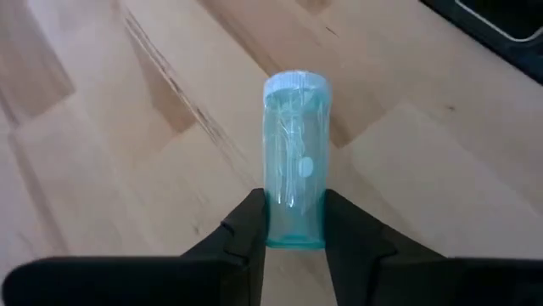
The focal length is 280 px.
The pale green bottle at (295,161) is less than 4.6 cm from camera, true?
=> No.
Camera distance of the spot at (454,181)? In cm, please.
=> 12.1 cm.
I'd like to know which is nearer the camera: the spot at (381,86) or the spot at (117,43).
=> The spot at (381,86).
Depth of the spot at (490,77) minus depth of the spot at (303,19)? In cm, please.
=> -2.3 cm.
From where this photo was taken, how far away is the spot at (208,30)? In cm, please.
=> 16.4 cm.
